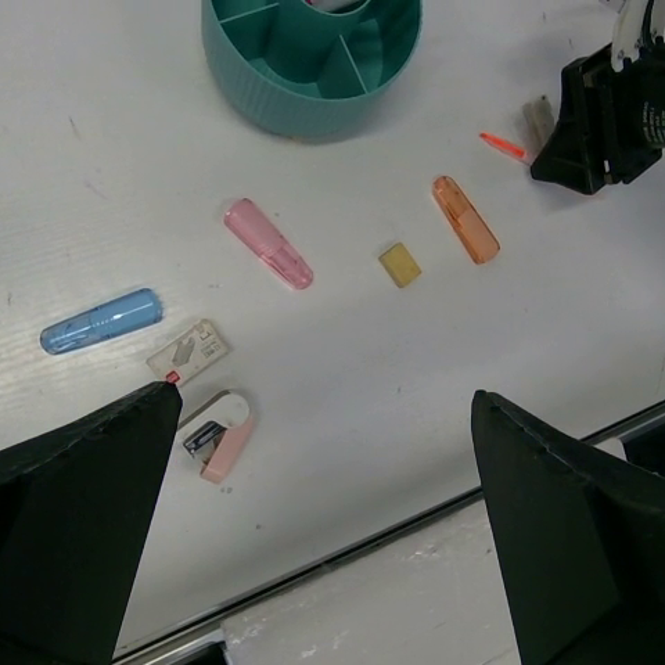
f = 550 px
(1) From the tips of the fingers, how far forward along the approach axis is the pink pen (cm)?
Solution: Roughly 25.7cm
(2) Give the horizontal offset in the image from the fingertips to the pink pen. Answer in cm.
Solution: 7.4cm left
